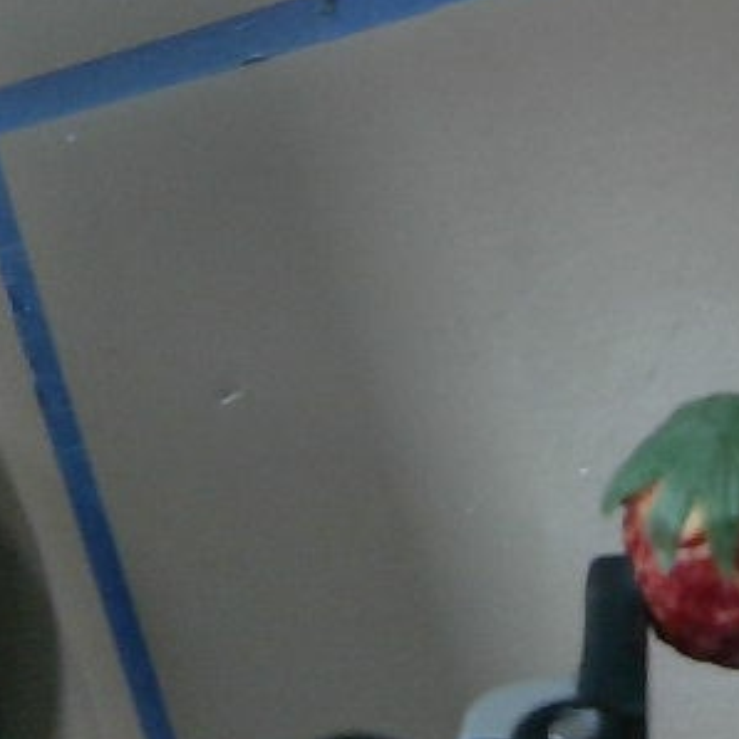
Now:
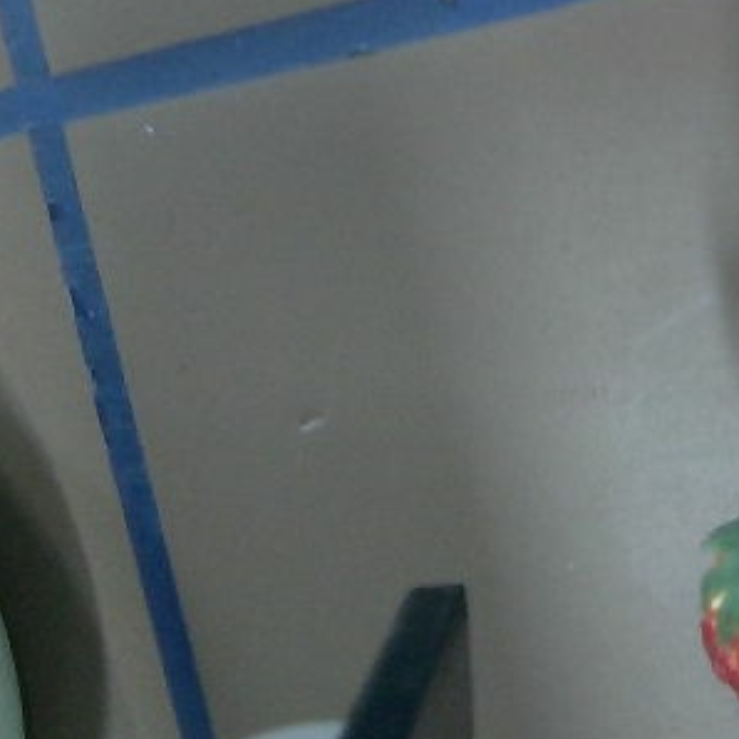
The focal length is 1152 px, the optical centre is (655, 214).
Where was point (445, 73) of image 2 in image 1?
[331, 75]
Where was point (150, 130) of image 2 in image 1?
[72, 139]
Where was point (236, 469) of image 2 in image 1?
[167, 445]
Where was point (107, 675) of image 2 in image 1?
[61, 643]
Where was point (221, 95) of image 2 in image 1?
[135, 104]
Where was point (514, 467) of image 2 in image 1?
[414, 425]
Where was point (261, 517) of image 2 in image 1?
[192, 486]
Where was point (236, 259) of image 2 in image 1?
[157, 252]
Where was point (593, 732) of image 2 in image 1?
[498, 660]
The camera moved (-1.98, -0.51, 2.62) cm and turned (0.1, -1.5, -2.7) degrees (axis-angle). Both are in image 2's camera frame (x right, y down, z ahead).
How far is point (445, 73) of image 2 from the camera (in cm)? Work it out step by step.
Same point in image 1: (331, 75)
Lens distortion: small
Without the rotation = (331, 75) rotated by (-0.1, 1.5, 2.7) degrees = (370, 64)
Disparity in x = 370 − 445 = -75 px
Pixels from centre = 370 − 655 = -285 px
Depth = (focal length × move right − pixels from centre × move ahead) ÷ disparity = (1152 × (-1.98) − (-285) × 2.62) ÷ (-75) = (-2280.96 − (-746.7)) ÷ (-75) = -1534.26 ÷ (-75) = 20.5 cm
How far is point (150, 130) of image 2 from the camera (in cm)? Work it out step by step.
Same point in image 1: (72, 139)
Lens distortion: small
Without the rotation = (72, 139) rotated by (-0.1, 1.5, 2.7) degrees = (114, 116)
Disparity in x = 114 − 150 = -36 px
Pixels from centre = 114 − 655 = -541 px
Depth = (focal length × move right − pixels from centre × move ahead) ÷ disparity = (1152 × (-1.98) − (-541) × 2.62) ÷ (-36) = (-2280.96 − (-1417.42)) ÷ (-36) = -863.54 ÷ (-36) = 24.0 cm
